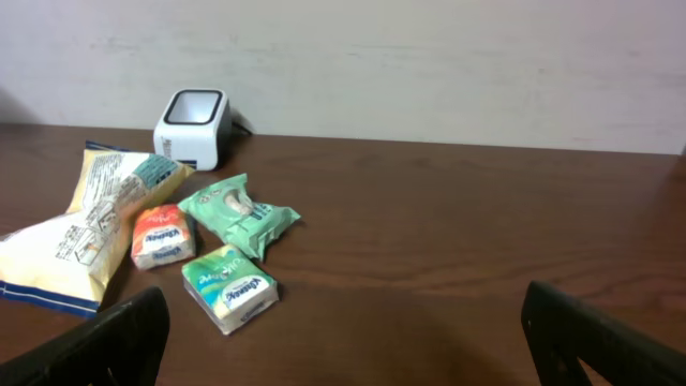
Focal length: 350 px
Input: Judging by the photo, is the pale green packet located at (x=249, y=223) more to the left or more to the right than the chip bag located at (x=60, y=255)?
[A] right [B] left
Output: A
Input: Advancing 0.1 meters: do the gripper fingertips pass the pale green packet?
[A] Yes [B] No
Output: B
